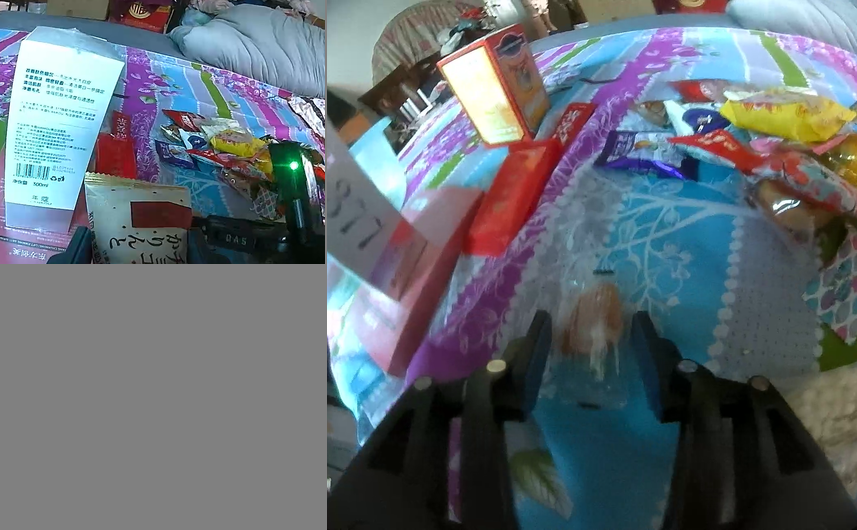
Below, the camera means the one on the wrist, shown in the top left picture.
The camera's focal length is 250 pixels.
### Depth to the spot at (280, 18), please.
approx. 1.089 meters

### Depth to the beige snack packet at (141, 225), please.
approx. 0.109 meters

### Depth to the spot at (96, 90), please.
approx. 0.141 meters

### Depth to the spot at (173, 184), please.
approx. 0.345 meters

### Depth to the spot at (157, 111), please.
approx. 0.505 meters

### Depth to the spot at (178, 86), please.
approx. 0.697 meters

